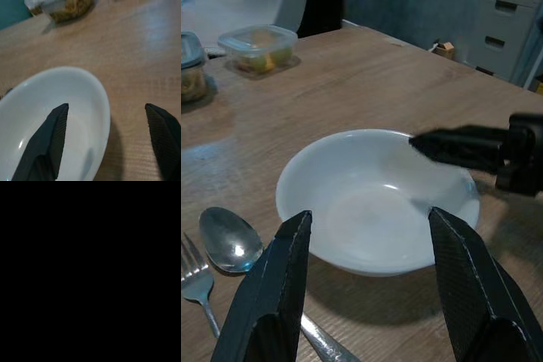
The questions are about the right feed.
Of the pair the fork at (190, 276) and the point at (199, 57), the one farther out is the point at (199, 57).
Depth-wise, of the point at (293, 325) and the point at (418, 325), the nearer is the point at (293, 325).
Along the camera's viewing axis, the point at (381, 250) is 24.1 cm out.
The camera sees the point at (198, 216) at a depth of 26.5 cm.
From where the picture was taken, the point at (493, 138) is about 21.0 cm away.
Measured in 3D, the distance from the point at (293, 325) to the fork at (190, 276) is 18.1 cm.
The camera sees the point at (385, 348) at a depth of 18.9 cm.
